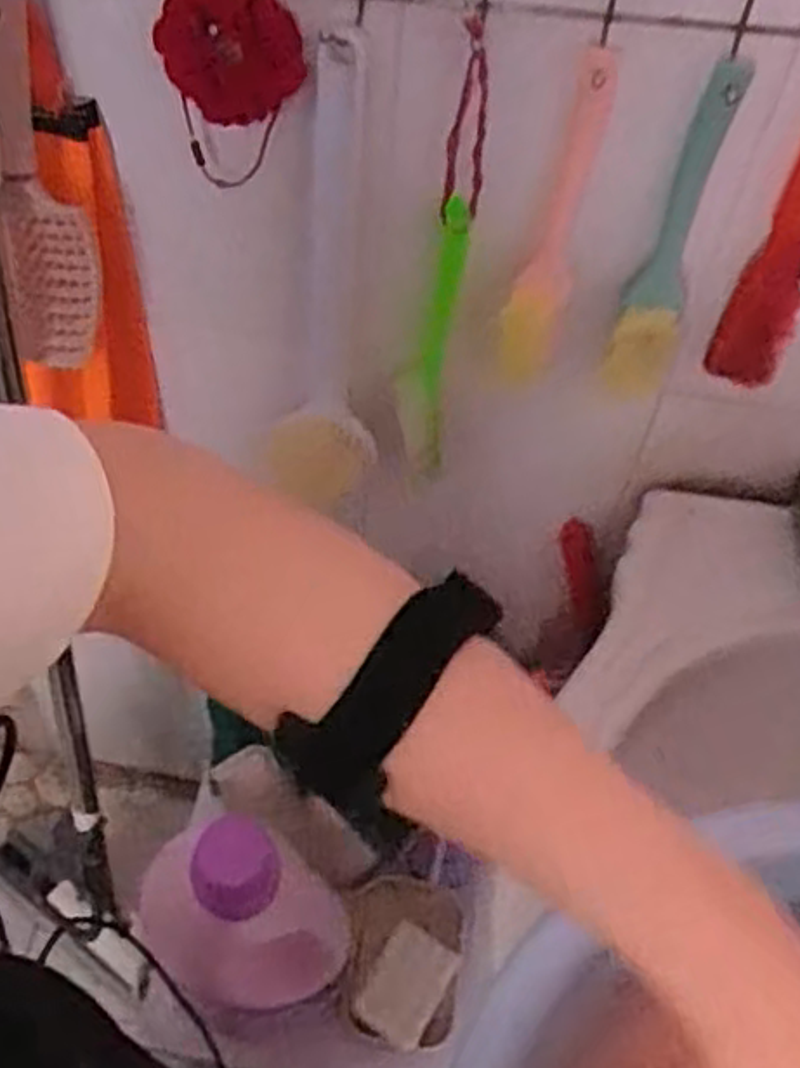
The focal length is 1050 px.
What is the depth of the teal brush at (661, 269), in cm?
58.3
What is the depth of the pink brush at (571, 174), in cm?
60.0
